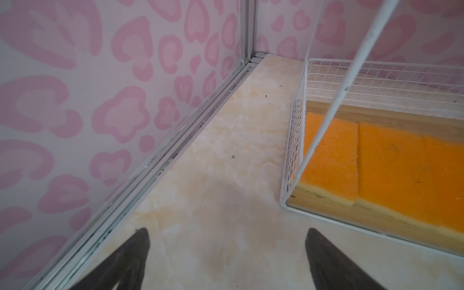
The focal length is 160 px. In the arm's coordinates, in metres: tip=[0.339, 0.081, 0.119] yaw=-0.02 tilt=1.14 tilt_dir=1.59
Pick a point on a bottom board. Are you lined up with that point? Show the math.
Bottom board: at (406, 232)
Spot straight below the gripper: (232, 260)
Gap right in the image ≈ 0.186 m
Gap up in the image ≈ 0.019 m
Image right, in the arm's axes = (cos(yaw), sin(yaw)) = (cos(-0.02), sin(-0.02)) = (1.000, -0.020)
Image up, in the arm's axes = (-sin(yaw), cos(yaw)) = (0.020, 1.000)
Move = gap right × image right + gap up × image up = 0.186 × (1.000, -0.020) + 0.019 × (0.020, 1.000) = (0.186, 0.015) m
Target = tip + move = (0.339, 0.081) + (0.186, 0.015) = (0.525, 0.096) m
Length of the move = √(0.186² + 0.015²) = 0.187 m
Lined up (within 0.02 m)? 0.187 ≥ 0.02, so no
